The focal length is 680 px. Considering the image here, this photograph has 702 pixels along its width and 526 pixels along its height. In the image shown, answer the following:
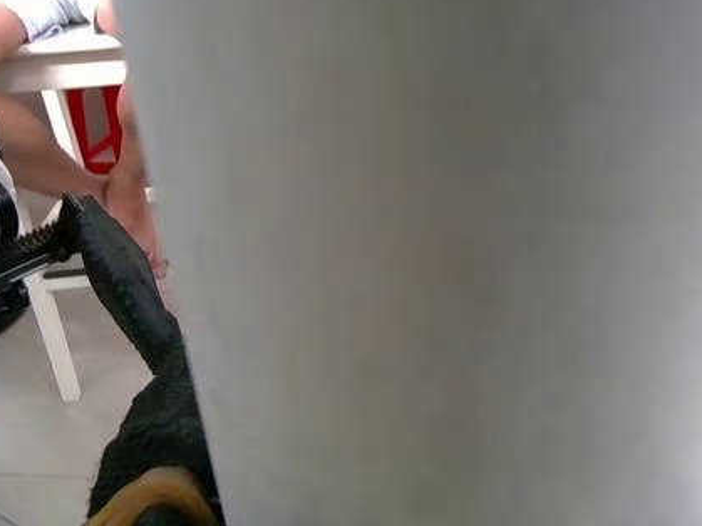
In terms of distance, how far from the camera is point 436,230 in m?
0.047

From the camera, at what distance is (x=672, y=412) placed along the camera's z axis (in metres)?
0.056

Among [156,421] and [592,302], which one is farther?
[156,421]

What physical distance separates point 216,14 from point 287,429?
34 mm

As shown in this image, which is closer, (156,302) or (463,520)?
(463,520)

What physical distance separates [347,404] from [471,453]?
0.43 inches

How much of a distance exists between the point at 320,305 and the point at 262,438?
0.052 ft

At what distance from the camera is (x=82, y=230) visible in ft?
0.737

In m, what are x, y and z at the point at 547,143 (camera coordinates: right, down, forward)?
(0.013, -0.008, 0.044)

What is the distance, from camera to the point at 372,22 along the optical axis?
0.042m

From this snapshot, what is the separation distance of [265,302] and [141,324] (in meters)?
0.160

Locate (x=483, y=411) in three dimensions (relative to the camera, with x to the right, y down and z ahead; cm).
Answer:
(1.0, 1.2, 5.3)

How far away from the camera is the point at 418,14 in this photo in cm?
4.1

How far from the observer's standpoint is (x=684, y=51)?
42mm

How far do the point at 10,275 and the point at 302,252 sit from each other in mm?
204

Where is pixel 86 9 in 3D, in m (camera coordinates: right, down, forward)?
(-0.365, -0.349, 0.928)

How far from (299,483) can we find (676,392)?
0.033 metres

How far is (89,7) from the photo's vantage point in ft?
3.043

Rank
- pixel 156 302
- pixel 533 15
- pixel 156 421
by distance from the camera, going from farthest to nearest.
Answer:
pixel 156 302 → pixel 156 421 → pixel 533 15

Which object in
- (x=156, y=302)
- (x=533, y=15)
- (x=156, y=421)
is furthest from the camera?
(x=156, y=302)

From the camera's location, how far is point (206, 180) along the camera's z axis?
52 millimetres

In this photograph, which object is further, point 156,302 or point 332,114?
point 156,302

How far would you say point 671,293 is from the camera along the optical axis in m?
0.050
